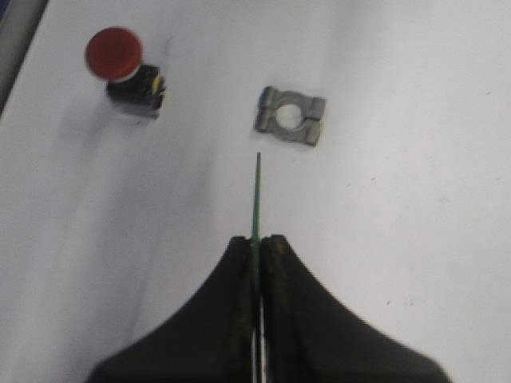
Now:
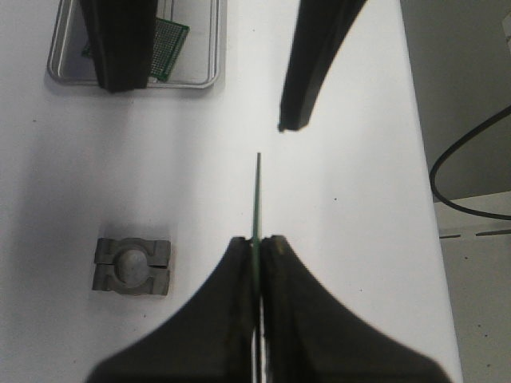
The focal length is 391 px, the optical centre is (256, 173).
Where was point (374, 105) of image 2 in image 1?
out of view
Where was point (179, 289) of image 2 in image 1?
[325, 145]
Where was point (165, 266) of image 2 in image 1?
[319, 120]
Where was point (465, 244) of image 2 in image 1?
out of view
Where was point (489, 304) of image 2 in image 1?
out of view
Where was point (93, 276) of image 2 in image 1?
[256, 118]
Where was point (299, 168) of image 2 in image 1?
[455, 60]
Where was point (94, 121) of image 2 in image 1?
out of view
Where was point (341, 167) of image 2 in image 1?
[498, 66]
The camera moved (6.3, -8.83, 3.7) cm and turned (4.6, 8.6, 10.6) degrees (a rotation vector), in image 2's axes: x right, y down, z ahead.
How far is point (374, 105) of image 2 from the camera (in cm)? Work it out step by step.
In image 1: out of view, so can't triangulate
Depth ≈ 34.9 cm
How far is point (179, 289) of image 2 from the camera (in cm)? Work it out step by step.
In image 1: (325, 145)
Lens distortion: small
Without the rotation = (325, 145) rotated by (-4.6, -8.6, -10.6) degrees = (262, 170)
Disparity in y = 170 - 289 = -119 px
Pixels from centre = 170 - 173 = -3 px
Depth = (focal length * move down - pixels from centre * move ahead) / disparity = (391 * (-8.83) - (-3) * 3.7) / (-119) = (-3452.53 - (-11.1)) / (-119) = -3441.43 / (-119) = 28.9 cm
